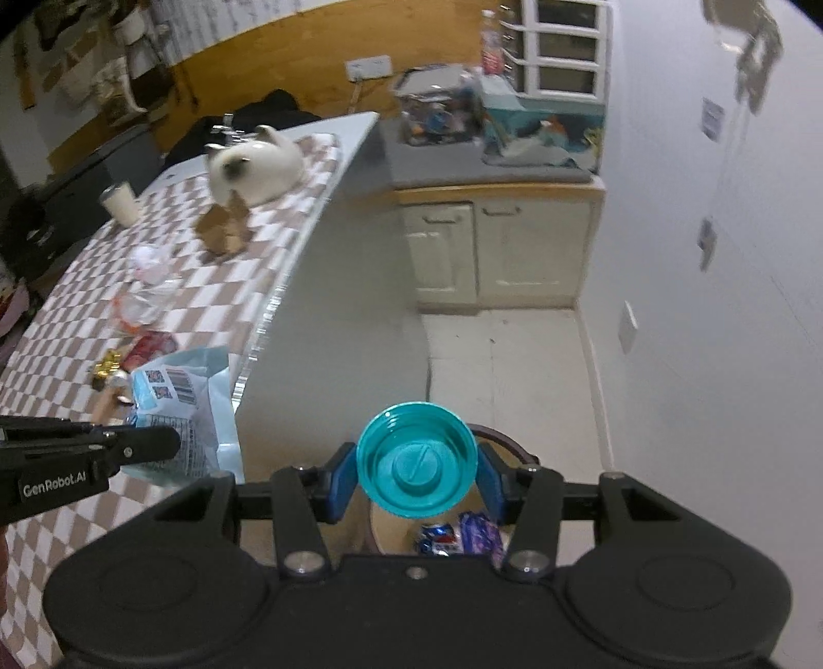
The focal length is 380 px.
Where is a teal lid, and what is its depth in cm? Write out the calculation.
Location: (415, 449)
Edge pixels: (417, 402), (417, 517)
Size in pixels = 517 - 402 = 115 px
Actual size: about 4.4 cm
Distance from the camera = focal length * actual size / size in pixels = 380 * 4.4 / 115 = 14.5 cm
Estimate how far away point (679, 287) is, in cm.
55.4
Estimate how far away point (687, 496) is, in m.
0.50
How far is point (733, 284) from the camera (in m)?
0.39
